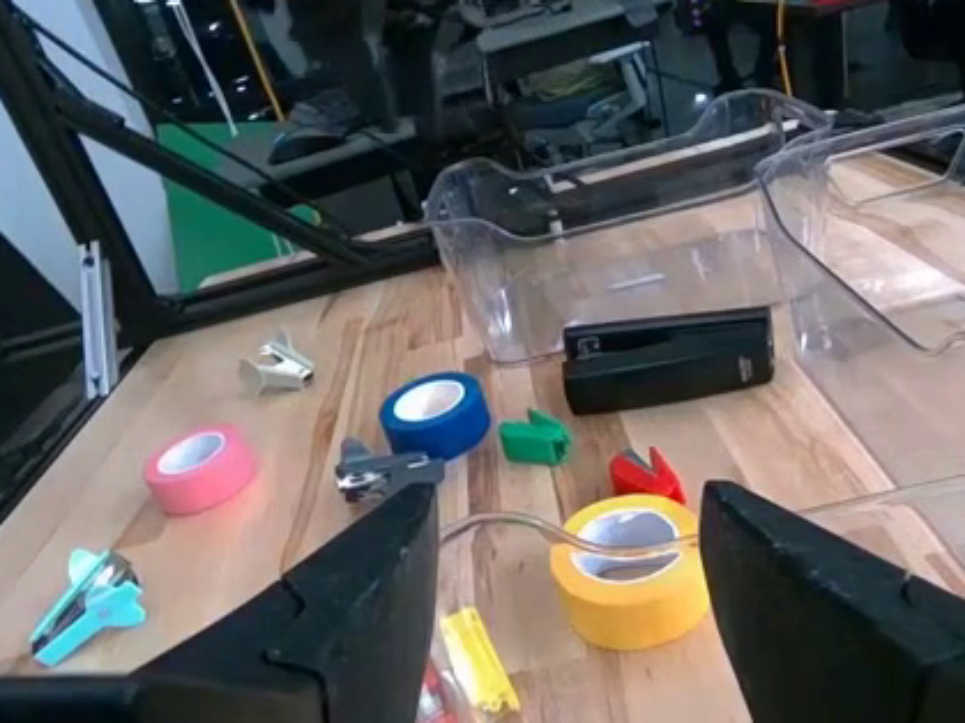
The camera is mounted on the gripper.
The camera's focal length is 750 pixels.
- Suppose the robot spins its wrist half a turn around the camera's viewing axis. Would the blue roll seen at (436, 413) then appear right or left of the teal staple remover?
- left
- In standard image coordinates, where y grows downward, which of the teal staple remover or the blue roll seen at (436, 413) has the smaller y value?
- the blue roll
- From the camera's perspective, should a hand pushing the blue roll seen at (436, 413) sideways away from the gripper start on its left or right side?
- right
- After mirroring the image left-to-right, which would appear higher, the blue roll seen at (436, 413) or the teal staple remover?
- the blue roll
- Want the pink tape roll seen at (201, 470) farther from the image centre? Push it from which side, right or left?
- right
